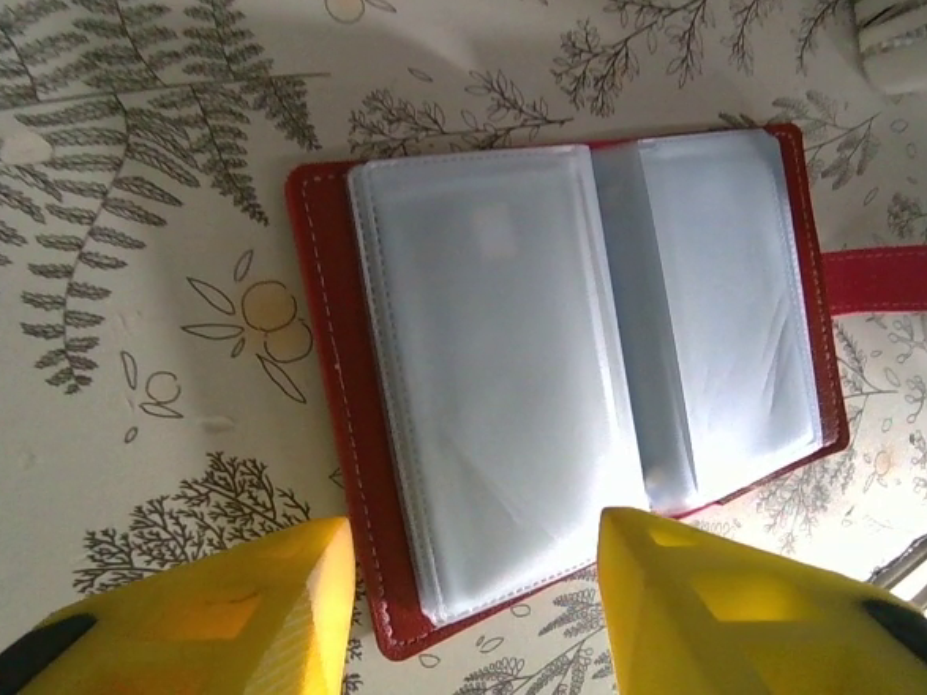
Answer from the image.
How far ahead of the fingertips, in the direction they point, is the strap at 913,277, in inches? 4.3 in
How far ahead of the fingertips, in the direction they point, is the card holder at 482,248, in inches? 2.1 in
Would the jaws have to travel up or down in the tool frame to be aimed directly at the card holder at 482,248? up
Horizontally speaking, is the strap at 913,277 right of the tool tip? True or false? true
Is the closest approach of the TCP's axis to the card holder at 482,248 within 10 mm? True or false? false
